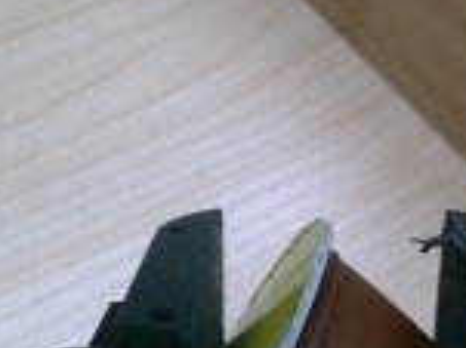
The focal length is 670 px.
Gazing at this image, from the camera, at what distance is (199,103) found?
0.21 meters

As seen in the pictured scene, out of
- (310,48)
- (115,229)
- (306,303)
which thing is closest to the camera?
(306,303)

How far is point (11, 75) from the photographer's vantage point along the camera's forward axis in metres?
0.22

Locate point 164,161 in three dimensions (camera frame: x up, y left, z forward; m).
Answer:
(0.003, 0.020, 0.200)

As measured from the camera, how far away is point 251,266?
178mm

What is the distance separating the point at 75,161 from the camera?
201mm

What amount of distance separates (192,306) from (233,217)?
0.11m

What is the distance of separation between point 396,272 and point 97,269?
8.0cm

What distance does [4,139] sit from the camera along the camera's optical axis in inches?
8.13

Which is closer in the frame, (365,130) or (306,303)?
(306,303)

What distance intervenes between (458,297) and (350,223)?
3.60 inches

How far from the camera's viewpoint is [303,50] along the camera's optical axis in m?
0.23

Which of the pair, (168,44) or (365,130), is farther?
(168,44)

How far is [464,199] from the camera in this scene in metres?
0.19

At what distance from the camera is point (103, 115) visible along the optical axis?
21.1 cm

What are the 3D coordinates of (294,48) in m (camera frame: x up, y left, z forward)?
(0.042, -0.021, 0.228)

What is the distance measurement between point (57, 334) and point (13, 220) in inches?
1.50

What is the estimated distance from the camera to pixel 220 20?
0.24 m

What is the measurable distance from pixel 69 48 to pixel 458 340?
0.17 meters

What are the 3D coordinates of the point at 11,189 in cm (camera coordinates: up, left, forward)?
(-0.5, 6.3, 19.5)

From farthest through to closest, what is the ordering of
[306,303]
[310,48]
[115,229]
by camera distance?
[310,48] > [115,229] > [306,303]
